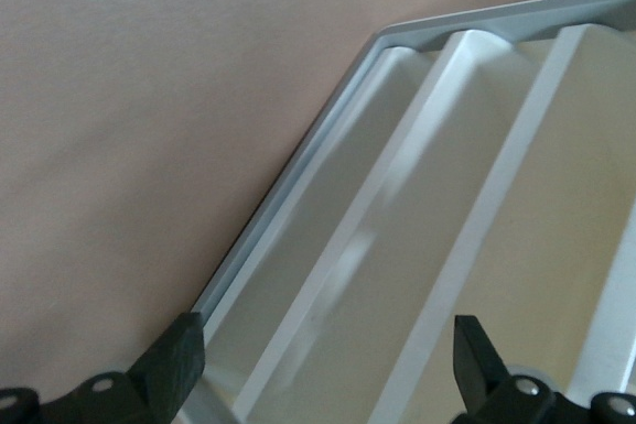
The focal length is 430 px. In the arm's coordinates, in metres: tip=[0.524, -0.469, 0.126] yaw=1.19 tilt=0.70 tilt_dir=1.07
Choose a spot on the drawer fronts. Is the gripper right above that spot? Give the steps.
Drawer fronts: pixel (485, 227)
Where the gripper would land: (203, 252)
Offset right in the image ~ 0.075 m
Offset up in the image ~ 0.033 m
Image right, in the arm's axes = (cos(yaw), sin(yaw)) = (cos(1.19), sin(1.19)) = (0.372, 0.928)
Image up, in the arm's axes = (-sin(yaw), cos(yaw)) = (-0.928, 0.372)
Move = offset right * image right + offset up * image up = 0.075 * (0.372, 0.928) + 0.033 * (-0.928, 0.372) = (-0.003, 0.082) m
Goal = tip + move = (0.524, -0.469) + (-0.003, 0.082) = (0.521, -0.387) m
Distance to move = sqrt((-0.003)**2 + 0.082**2) = 0.082 m
Lined up (within 0.02 m)? 0.082 >= 0.02, so no
